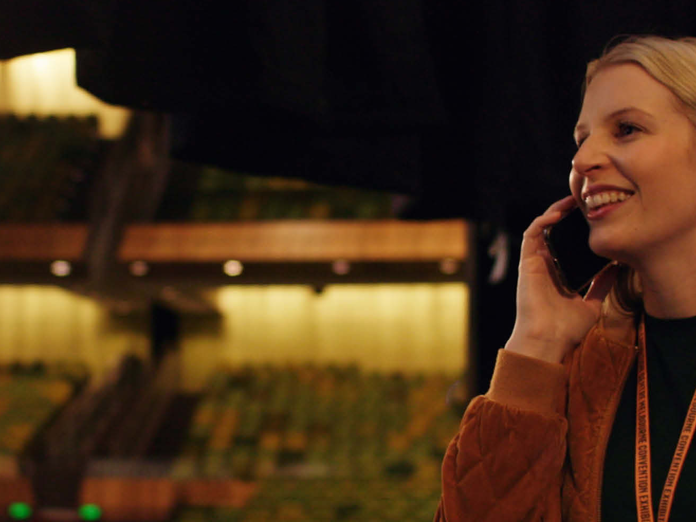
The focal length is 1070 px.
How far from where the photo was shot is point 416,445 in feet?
24.1

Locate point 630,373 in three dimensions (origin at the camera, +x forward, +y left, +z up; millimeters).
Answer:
(1046, -274, -109)

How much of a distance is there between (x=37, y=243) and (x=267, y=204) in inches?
79.5

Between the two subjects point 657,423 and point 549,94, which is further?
point 549,94

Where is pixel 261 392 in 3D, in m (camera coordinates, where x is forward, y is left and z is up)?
(9.00, 0.73, -1.10)

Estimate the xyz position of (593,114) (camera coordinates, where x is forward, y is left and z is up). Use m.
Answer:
(1.03, -0.24, 0.14)

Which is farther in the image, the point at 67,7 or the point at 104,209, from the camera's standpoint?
the point at 104,209

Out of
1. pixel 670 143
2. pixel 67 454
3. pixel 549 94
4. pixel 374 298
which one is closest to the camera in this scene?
pixel 670 143

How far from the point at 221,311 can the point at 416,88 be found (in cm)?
948

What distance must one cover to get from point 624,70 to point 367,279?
8.26 meters

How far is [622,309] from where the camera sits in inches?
42.2

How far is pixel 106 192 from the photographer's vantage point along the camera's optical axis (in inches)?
360

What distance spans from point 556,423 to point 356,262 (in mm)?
7592

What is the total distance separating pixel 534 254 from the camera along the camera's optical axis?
110cm

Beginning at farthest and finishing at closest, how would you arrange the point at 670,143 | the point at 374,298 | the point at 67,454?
the point at 374,298
the point at 67,454
the point at 670,143

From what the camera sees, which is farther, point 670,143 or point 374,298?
point 374,298

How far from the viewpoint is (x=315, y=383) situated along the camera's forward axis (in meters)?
9.16

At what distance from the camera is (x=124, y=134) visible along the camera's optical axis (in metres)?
10.2

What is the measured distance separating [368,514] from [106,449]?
327 cm

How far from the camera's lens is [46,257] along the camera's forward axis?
8.62 metres

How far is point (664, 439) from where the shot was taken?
0.99 m

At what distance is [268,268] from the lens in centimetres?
907

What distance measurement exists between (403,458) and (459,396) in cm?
525
